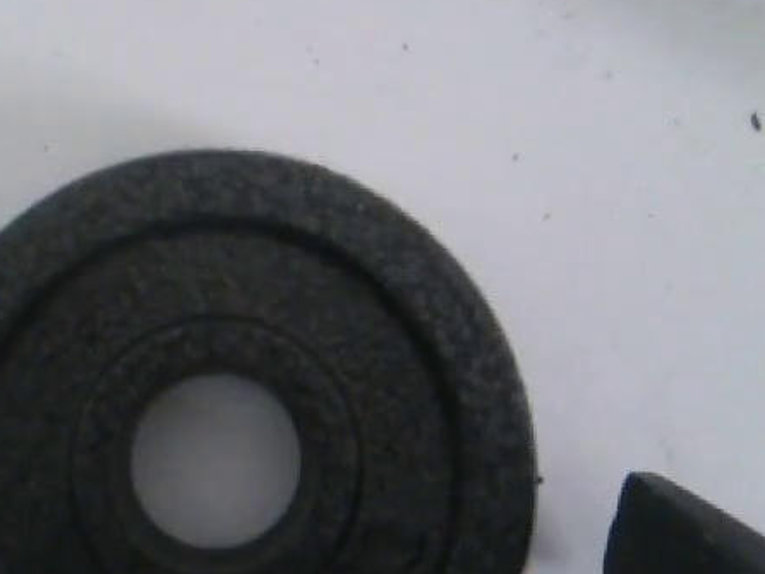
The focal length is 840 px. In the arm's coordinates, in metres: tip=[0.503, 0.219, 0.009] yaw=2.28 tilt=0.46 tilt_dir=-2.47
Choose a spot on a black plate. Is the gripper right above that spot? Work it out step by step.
Black plate: at (215, 458)
Where the gripper would land: (257, 532)
Gap right in the picture ≈ -0.006 m
Gap up in the picture ≈ 0.009 m
Picture right, in the arm's axes = (cos(yaw), sin(yaw)) = (cos(2.28), sin(2.28)) = (-0.651, 0.759)
Picture up, in the arm's axes = (-sin(yaw), cos(yaw)) = (-0.759, -0.651)
Move = gap right × picture right + gap up × picture up = -0.006 × (-0.651, 0.759) + 0.009 × (-0.759, -0.651) = (-0.003, -0.010) m
New position = tip + move = (0.503, 0.219) + (-0.003, -0.010) = (0.500, 0.209) m
Distance to move = √((-0.003)² + (-0.010)²) = 0.010 m
Lined up (within 0.02 m)? 0.010 < 0.02, so yes
